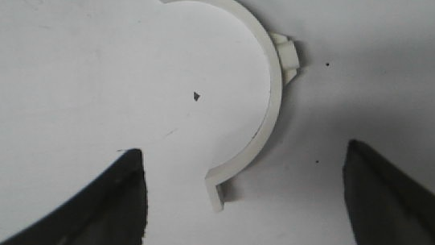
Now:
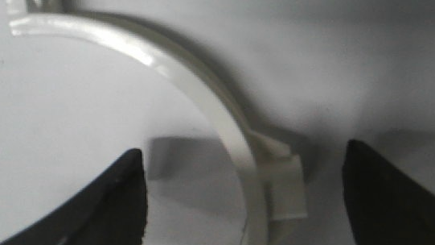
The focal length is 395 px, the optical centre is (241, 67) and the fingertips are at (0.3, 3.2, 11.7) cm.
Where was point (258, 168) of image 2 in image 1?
[274, 48]
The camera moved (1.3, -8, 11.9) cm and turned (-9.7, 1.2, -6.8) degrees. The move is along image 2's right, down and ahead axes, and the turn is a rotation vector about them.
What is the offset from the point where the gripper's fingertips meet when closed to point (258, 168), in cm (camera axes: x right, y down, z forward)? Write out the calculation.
In image 1: (274, 48)
Lens distortion: small
Without the rotation = (274, 48) rotated by (9.7, -1.2, 6.8) degrees = (272, -16)
Shift in y = -16 - 168 = -184 px
Pixels from centre = -16 - 67 = -83 px
Depth = (focal length × move down - pixels from centre × move ahead) / shift = (395 × (-8) - (-83) × 11.9) / (-184) = (-3160 - (-987.7)) / (-184) = -2172.3 / (-184) = 11.8 cm
Right of the camera = (x - centre x) × depth / focal length = (258 - 241) × 11.8 / 395 = 0.5 cm
Down from the camera = (y - centre y) × depth / focal length = (168 - 67) × 11.8 / 395 = 3.0 cm
Offset = (right, down, depth) - fingertips = (0.5, 3.0, 11.8) - (0.3, 3.2, 11.7) = (0.2, -0.2, 0.1) cm
Between the fingers? yes
